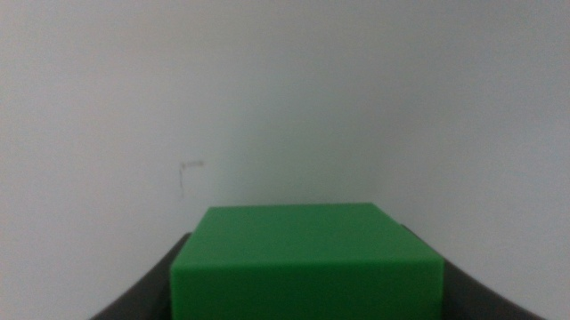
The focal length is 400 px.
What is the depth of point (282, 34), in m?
0.140
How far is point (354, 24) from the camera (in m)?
0.142
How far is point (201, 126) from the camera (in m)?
0.140
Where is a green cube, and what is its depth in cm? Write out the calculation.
Location: (315, 261)
Endpoints: (174, 261), (443, 261)
Apparent size = 443 - 174 = 269 px
Physical size ≈ 6.0 cm
Distance from the camera = focal length × physical size / apparent size = 400 × 6.0 / 269 = 8.9 cm
